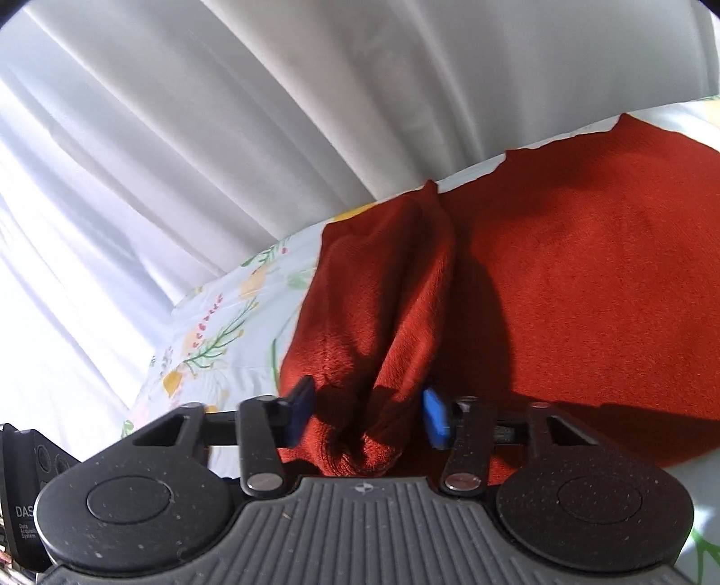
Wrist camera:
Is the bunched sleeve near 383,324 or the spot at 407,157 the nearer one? bunched sleeve near 383,324
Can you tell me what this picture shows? A black robotic gripper is reaching toward a piece of red knit clothing laid on a floral sheet, with a pale curtain behind it.
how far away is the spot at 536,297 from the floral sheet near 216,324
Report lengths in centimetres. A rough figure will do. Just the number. 45
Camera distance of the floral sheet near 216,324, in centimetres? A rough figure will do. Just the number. 48
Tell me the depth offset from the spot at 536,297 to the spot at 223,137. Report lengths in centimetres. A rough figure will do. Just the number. 19
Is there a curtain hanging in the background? Yes, a pale curtain hangs at the back.
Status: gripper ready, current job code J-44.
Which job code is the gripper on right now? J-44
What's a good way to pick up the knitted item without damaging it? Pinch a fold gently
